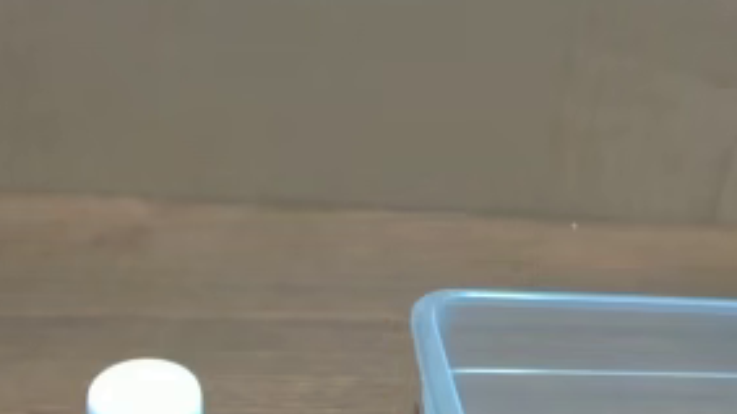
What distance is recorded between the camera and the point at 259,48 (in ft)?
1.95

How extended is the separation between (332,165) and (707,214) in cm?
30.7

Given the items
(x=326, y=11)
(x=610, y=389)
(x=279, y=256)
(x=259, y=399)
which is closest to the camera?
(x=610, y=389)

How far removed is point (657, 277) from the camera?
0.58 meters

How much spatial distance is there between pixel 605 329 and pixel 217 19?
36.4 centimetres

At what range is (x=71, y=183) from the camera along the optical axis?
613 millimetres

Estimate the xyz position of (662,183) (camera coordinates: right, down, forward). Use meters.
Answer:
(0.231, -0.018, 0.666)

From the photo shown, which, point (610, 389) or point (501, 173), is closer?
point (610, 389)

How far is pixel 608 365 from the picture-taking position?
33.3cm

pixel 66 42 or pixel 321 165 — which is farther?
pixel 321 165

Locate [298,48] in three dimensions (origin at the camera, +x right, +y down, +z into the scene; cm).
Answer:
(-4.7, -10.7, 59.6)

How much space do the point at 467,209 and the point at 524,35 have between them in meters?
0.13

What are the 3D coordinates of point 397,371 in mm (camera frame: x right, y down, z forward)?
(15, 87, 439)

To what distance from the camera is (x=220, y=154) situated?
24.27 inches

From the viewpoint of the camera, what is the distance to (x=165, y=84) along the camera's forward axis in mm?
595

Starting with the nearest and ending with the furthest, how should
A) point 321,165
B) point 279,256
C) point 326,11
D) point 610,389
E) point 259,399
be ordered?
point 610,389
point 259,399
point 279,256
point 326,11
point 321,165

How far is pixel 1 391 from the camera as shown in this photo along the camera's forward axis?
39.1 cm

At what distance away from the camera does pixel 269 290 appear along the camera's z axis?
0.51 metres

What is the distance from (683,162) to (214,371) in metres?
0.42

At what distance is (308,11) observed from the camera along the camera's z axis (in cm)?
58.8

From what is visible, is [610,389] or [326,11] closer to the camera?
[610,389]

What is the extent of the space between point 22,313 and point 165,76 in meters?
0.20

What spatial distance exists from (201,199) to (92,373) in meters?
0.23
